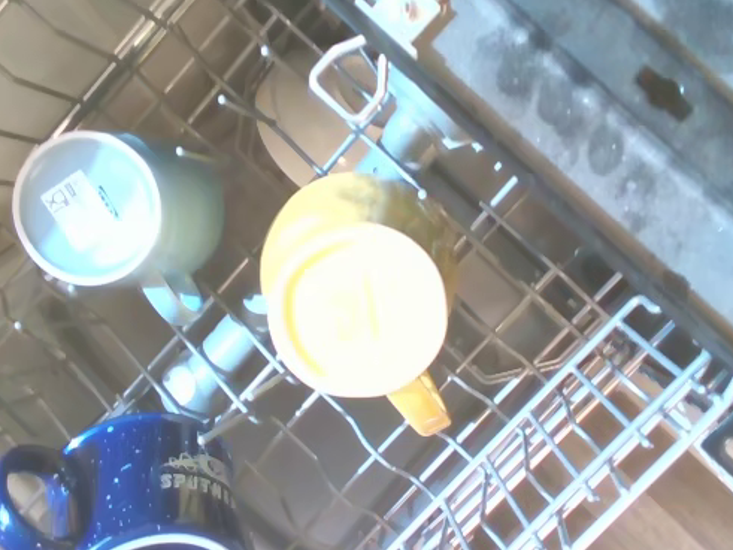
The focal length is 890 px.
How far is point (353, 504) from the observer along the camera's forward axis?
55.8 cm

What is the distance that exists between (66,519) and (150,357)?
11.23 inches

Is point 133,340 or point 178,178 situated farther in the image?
point 133,340

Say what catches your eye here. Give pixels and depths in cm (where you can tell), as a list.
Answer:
- yellow mug (354, 284)
- grey mug (114, 209): 44.2 cm

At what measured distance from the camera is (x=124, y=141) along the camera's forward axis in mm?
435

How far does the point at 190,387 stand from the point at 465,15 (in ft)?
1.016

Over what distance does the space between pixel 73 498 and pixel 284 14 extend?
304 millimetres

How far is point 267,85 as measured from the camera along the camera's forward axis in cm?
54.4

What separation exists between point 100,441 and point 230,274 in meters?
0.133

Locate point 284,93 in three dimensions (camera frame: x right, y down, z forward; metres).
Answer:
(-0.049, -0.109, 0.542)

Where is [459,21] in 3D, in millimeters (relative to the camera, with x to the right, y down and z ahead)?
(31, -84, 301)

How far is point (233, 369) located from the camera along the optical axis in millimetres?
529

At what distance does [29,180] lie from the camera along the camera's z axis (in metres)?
0.446

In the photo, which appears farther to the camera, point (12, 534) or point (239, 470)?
point (239, 470)

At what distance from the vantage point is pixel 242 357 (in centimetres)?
53.0

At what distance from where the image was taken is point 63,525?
427 mm

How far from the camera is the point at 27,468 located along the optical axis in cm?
43.6
